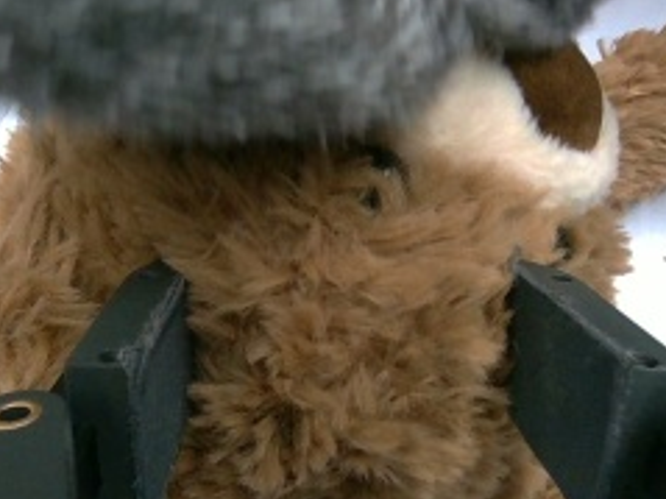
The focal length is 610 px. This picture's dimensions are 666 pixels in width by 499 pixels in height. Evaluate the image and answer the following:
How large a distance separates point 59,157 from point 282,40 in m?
0.04

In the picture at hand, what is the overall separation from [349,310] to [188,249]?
2.6 cm

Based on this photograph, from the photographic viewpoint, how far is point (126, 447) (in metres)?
0.07

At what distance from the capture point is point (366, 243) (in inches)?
3.41

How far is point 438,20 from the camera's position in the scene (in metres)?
0.09

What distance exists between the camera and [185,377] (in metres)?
0.08

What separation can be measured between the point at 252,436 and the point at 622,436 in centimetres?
4.7

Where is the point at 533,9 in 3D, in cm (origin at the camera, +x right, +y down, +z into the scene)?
(3.1, -3.7, 9.6)

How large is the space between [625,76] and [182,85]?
15.5cm

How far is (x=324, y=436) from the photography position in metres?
0.08

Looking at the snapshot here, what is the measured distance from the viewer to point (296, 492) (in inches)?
3.37

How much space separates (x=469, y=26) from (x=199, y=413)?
68 mm

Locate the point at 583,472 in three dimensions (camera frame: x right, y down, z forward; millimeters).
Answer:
(30, 27, 74)

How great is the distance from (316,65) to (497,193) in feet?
0.11

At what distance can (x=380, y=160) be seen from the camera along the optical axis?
0.285ft

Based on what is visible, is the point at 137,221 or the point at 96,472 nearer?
the point at 96,472

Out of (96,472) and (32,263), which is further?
(32,263)

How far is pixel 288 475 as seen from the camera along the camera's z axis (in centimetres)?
8.3

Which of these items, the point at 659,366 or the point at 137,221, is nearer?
the point at 659,366

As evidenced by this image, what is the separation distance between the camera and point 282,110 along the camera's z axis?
0.271 ft

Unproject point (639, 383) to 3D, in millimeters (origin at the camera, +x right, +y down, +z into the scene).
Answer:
(33, 14, 67)
